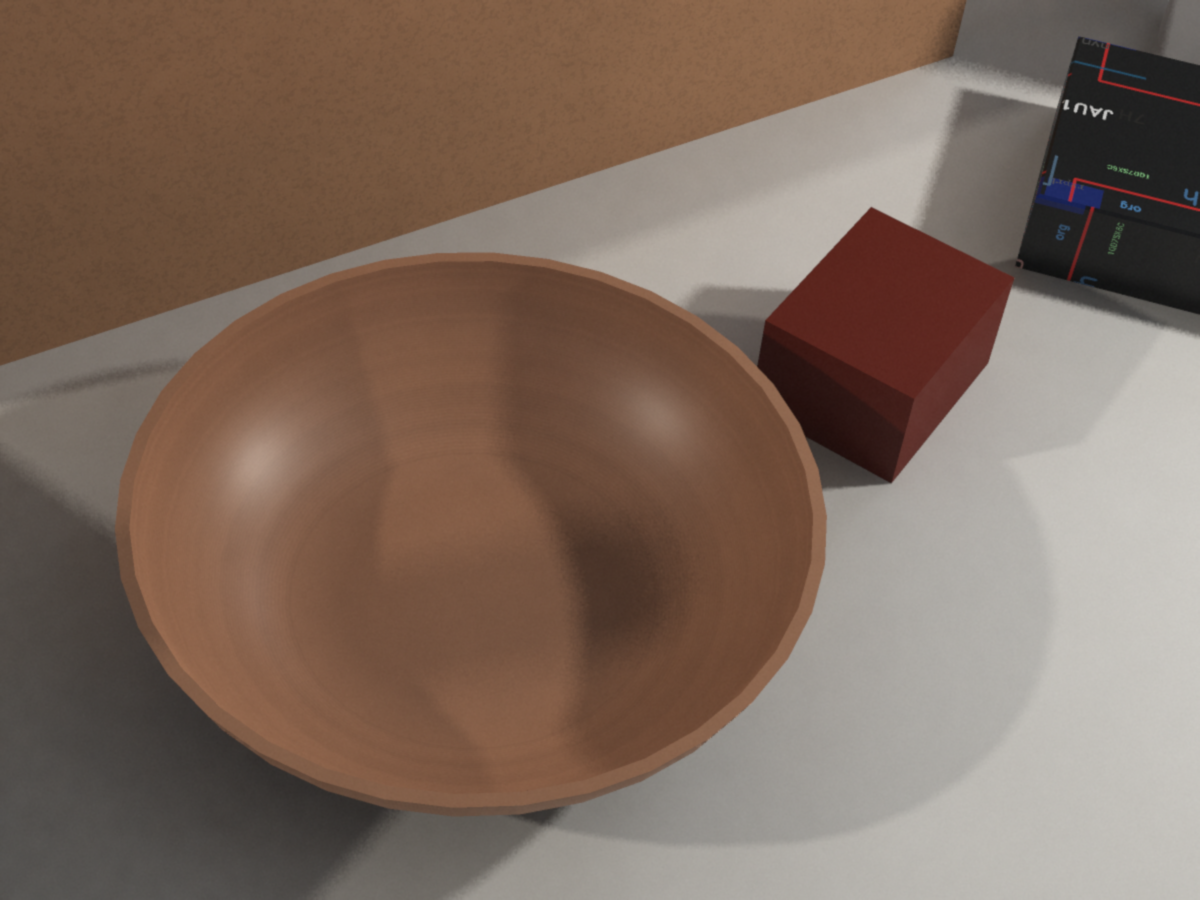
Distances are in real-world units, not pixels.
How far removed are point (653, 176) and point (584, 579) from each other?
0.15 m

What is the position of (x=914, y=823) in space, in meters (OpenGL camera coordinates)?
(0.068, -0.081, -0.430)

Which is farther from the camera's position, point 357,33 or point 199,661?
point 357,33

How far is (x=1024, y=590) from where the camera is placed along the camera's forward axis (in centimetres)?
47.3

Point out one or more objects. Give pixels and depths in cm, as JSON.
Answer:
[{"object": "bowl", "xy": [471, 532], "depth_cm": 46.9}]

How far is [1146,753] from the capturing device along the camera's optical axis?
44.5 centimetres

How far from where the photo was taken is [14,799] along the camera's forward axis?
420 mm

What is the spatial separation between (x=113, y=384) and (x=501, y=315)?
3.93 inches

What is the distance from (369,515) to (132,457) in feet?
0.20

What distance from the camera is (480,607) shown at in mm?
455

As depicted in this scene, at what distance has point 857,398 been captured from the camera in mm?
480

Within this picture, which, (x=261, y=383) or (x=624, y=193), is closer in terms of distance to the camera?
(x=261, y=383)

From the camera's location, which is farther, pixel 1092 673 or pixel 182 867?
pixel 1092 673

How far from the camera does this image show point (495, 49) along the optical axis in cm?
50.7

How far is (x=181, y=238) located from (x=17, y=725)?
0.13 meters

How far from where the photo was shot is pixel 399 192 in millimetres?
526

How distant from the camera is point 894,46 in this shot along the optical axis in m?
0.59

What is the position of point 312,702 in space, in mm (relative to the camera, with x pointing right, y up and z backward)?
(-62, -55, -431)
